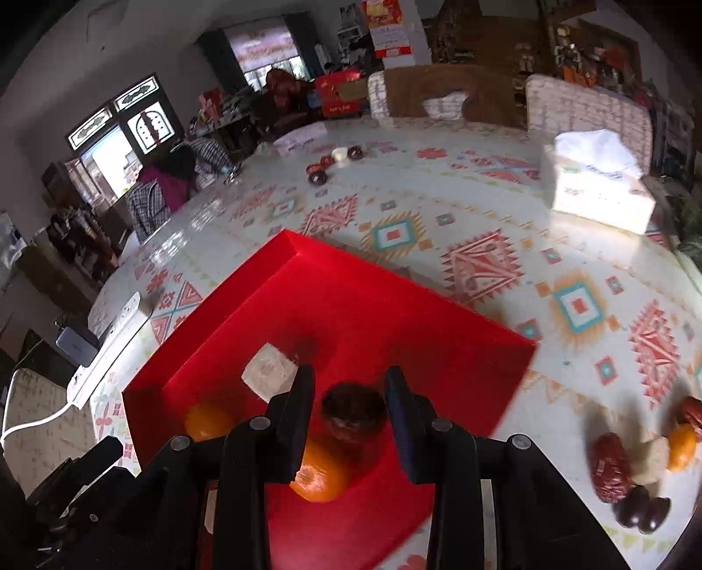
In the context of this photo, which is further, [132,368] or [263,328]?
[132,368]

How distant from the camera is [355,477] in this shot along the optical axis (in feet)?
0.43

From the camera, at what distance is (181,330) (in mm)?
209

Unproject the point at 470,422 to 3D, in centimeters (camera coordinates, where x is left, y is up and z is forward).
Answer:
(-7.1, -6.9, 13.3)

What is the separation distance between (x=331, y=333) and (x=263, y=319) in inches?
2.65

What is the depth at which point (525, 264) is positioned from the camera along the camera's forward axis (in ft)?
0.62

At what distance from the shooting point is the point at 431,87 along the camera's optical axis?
0.57m

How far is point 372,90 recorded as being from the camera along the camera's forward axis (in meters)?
0.69

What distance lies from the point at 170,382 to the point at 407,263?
249 mm

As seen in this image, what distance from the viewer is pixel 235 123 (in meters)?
2.86

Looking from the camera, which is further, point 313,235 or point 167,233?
point 167,233

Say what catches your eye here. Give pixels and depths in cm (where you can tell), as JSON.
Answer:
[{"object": "tissue box", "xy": [595, 188]}, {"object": "orange", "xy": [682, 445]}, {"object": "dark red date", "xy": [353, 415], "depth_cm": 10.9}]

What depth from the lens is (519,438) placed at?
0.207 ft

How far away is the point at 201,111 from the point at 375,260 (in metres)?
4.62

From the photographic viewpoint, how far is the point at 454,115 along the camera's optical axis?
1.934 ft

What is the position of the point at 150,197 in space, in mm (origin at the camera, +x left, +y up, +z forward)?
(732, 391, 752)

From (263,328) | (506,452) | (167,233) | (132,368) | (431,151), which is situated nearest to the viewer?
(506,452)

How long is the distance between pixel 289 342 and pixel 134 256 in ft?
1.83
